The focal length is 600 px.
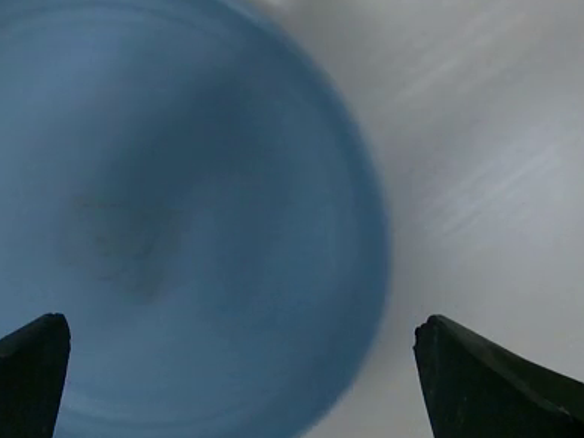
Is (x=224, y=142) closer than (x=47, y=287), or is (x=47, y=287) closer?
(x=224, y=142)

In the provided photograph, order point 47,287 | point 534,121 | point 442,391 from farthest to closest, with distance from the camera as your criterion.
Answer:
point 47,287 → point 534,121 → point 442,391

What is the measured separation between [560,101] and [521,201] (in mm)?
36

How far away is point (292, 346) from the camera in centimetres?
23.4

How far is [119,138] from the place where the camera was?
20.8 cm

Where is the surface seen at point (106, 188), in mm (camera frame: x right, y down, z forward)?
(-69, -11, 215)

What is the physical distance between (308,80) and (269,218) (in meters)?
0.053

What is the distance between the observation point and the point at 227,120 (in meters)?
0.206

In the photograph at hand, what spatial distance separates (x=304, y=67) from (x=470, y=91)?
2.29 inches

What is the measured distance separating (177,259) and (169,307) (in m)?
0.021

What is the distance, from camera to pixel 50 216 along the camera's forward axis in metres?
0.219

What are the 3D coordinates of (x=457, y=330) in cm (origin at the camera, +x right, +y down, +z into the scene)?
(3.6, 2.4, 13.0)

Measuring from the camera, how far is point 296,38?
0.200m

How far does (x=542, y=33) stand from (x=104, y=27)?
142 mm

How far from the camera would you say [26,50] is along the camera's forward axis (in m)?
0.196

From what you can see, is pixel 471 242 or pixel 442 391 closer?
pixel 442 391

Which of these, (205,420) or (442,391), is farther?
(205,420)

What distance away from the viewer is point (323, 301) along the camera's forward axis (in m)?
0.227

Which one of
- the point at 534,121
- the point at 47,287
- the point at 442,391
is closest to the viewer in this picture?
the point at 442,391

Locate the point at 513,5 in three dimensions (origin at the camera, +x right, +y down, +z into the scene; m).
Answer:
(0.070, -0.068, 0.196)

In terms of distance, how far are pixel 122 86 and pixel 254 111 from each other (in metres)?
0.046

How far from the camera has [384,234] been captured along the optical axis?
21.0 cm

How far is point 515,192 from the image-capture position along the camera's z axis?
0.217 m
